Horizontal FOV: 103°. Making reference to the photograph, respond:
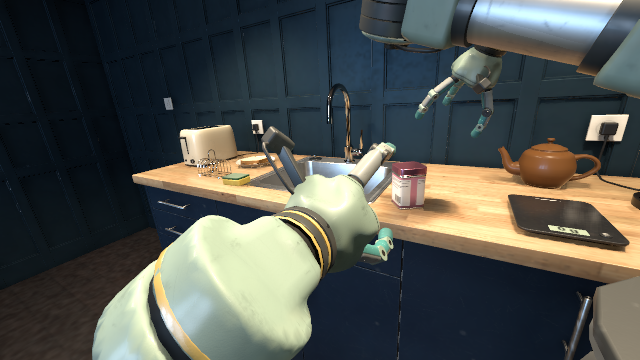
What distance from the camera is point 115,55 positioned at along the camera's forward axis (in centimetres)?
212.2

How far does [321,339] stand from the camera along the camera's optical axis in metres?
0.960

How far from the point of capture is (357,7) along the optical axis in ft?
3.653

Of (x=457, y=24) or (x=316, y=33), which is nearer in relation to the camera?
(x=457, y=24)

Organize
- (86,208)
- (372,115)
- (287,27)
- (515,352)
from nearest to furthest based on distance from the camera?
(515,352)
(372,115)
(287,27)
(86,208)

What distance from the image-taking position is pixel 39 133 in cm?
198.4

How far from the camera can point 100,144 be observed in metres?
2.321

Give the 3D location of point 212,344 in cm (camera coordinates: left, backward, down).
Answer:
(3.8, -9.0, 5.8)

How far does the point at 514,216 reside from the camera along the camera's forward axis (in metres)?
0.594

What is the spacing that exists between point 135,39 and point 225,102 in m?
1.013

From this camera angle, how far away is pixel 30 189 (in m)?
1.974

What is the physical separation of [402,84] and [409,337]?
95.9 cm

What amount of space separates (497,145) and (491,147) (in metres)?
0.021

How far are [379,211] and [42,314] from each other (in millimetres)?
2290

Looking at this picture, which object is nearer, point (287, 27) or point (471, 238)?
point (471, 238)

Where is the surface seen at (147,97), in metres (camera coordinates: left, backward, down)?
(1.401, -2.068, -0.670)

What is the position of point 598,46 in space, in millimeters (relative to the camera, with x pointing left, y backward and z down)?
(-224, -205, -107)

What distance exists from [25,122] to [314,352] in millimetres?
2615

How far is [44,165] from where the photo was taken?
6.611 ft

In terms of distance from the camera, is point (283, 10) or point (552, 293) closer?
point (552, 293)

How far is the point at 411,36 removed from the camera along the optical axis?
0.986 feet

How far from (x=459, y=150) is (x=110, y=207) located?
9.696ft

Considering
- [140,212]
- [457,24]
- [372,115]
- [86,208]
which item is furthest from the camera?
[140,212]
